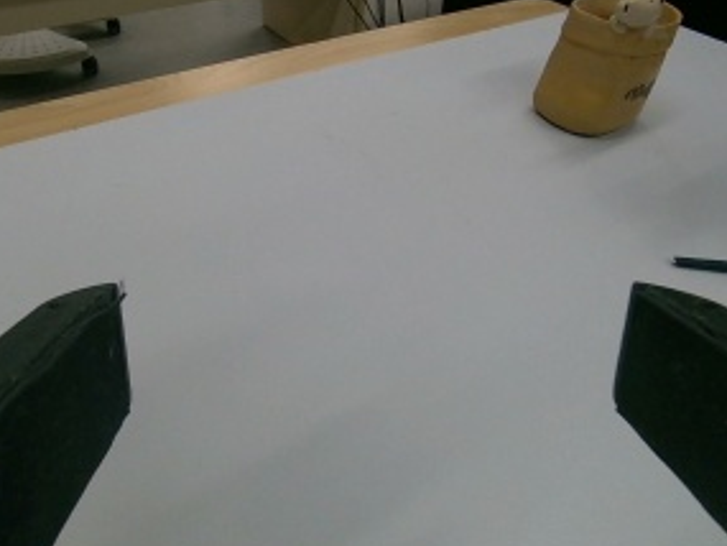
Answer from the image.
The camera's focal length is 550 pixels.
Tell me how far it is between the point at x=8, y=103 and the point at x=514, y=468. (Unit: centimetres) Digits only.
Answer:
182.1
Give me the depth of the point at x=514, y=468. (Unit: centimetres) Digits only.
Answer:
22.0
Estimate the distance between the camera and the point at x=687, y=396. (Unit: centimetres) Digits only.
Answer:
8.4
Please tell me the depth of the point at x=243, y=381 as seen from the camera. (Unit: centimetres) Digits only.
Answer:
23.6
Checking: how far is the point at x=8, y=103 from my camera right now in centimetres? Digits only.
Answer:
154.1
